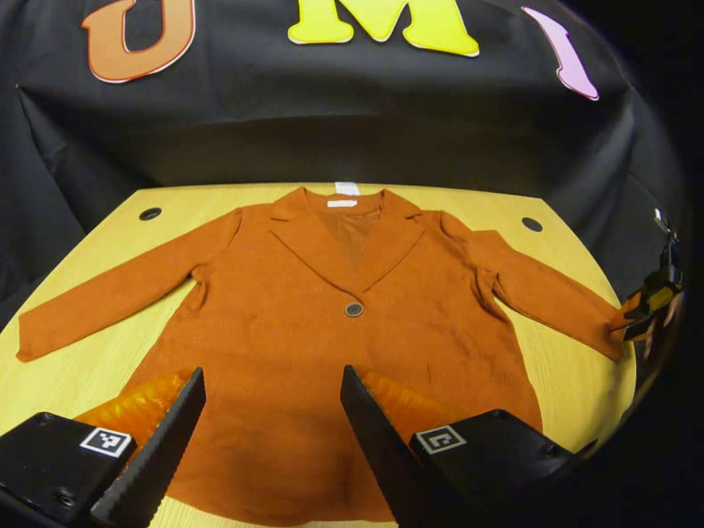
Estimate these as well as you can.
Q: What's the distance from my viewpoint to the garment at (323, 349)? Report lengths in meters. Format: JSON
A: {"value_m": 0.293}
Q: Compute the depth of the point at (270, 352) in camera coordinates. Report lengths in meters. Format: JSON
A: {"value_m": 0.283}
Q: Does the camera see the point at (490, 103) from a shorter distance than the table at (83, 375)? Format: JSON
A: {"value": false}
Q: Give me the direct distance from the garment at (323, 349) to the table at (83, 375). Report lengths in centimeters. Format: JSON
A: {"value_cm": 30.5}
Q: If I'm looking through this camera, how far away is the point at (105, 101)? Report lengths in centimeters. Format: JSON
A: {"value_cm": 32.7}
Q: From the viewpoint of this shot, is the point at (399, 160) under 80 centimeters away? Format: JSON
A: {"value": true}
